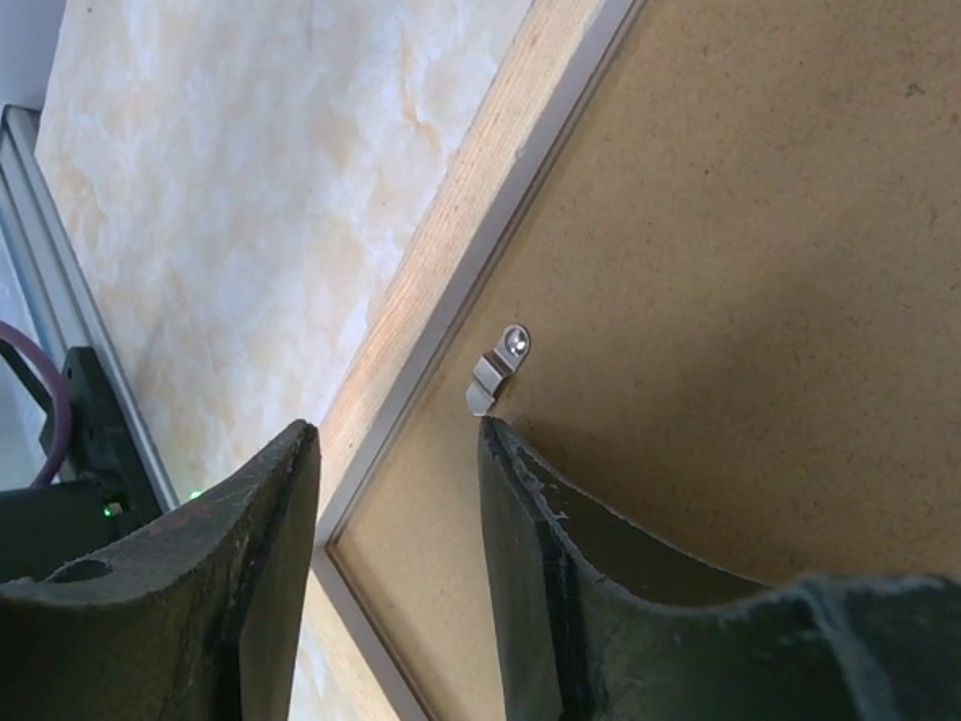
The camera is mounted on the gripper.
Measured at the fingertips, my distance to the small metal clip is 2.6 centimetres.
